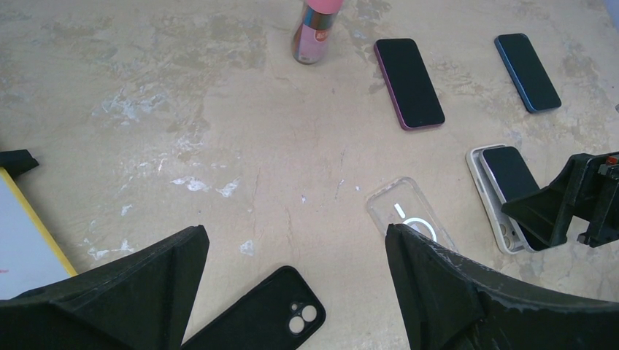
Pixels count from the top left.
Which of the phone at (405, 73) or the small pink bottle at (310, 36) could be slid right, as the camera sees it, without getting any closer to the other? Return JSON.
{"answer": "the phone"}
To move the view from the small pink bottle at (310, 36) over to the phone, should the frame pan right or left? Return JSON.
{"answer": "right"}
